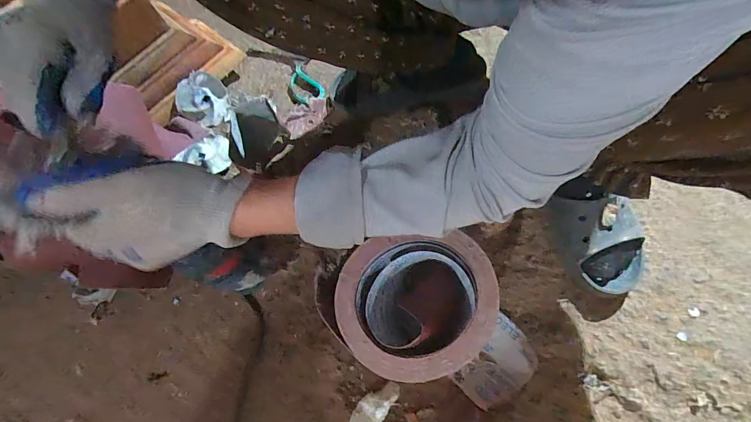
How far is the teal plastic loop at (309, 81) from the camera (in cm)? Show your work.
Opposite edges: (294, 64), (325, 97)
Actual size ≈ 8.2 cm
Apparent size = sqrt((325 - 294)^2 + (97 - 64)^2) = 45 px
Focal length ≈ 370 px
Distance from the camera = focal length * actual size / apparent size = 370 * 8.2 / 45 = 67.4 cm
